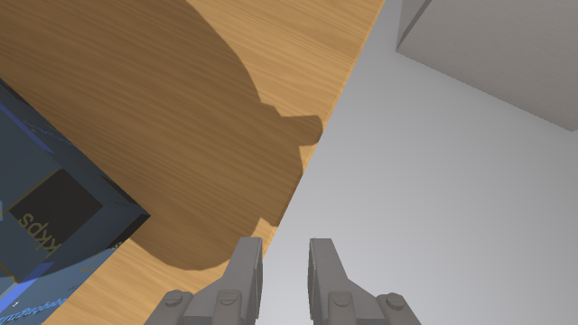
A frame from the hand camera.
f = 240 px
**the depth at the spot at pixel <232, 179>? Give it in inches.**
About 5 in.

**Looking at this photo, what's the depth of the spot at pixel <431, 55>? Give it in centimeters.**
About 109 cm.

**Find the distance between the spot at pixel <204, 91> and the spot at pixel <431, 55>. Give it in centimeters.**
About 125 cm.

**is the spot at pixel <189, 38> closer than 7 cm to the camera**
No.

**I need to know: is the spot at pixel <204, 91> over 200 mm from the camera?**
No.

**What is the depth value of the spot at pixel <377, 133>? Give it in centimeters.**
About 101 cm.

